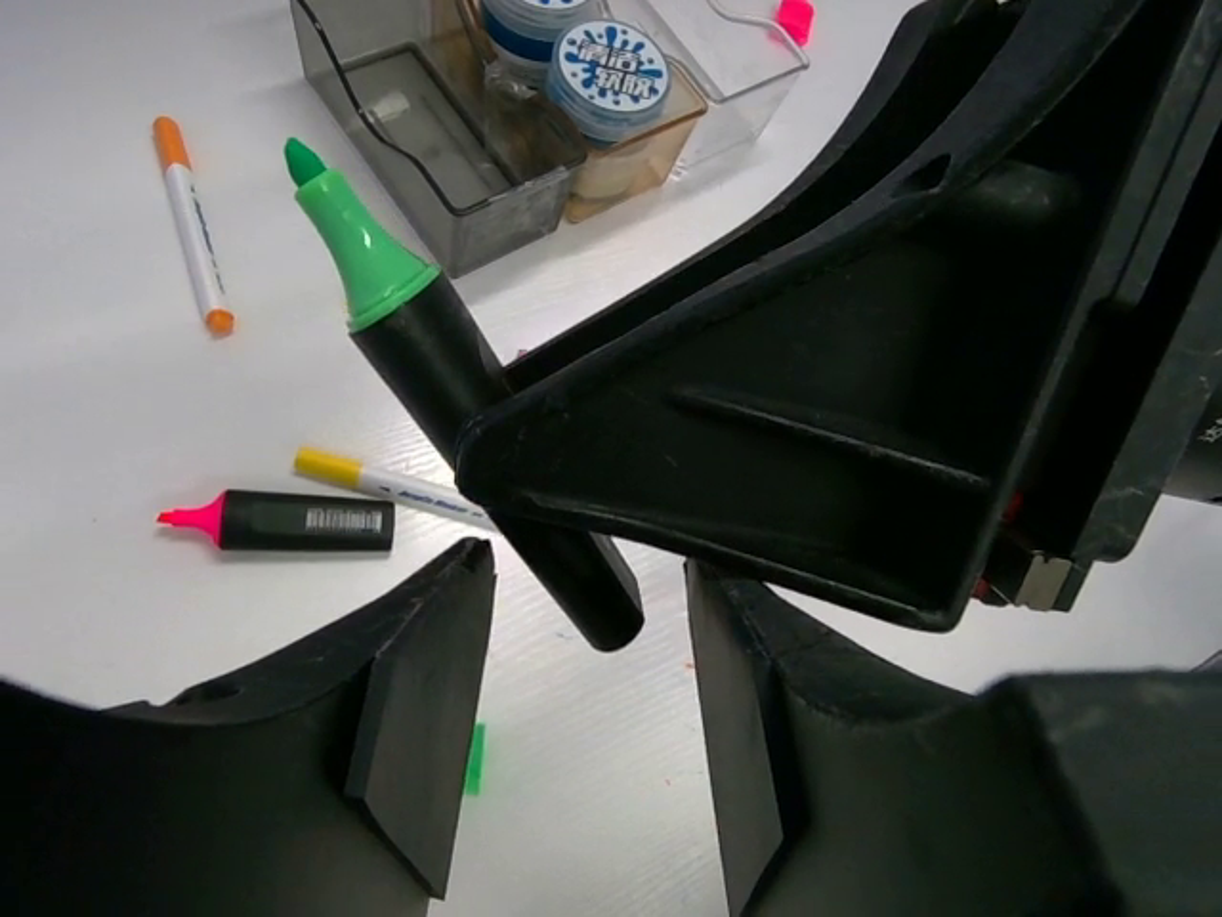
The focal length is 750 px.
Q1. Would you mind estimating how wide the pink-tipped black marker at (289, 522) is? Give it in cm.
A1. 2.5 cm

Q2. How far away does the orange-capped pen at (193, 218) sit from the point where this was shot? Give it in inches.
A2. 14.5 in

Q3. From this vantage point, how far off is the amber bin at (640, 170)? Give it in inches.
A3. 16.6 in

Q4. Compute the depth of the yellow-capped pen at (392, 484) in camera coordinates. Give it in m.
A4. 0.352 m

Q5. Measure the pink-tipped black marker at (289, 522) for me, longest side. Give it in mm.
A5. 98 mm

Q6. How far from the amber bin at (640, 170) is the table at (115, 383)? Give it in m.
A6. 0.288 m

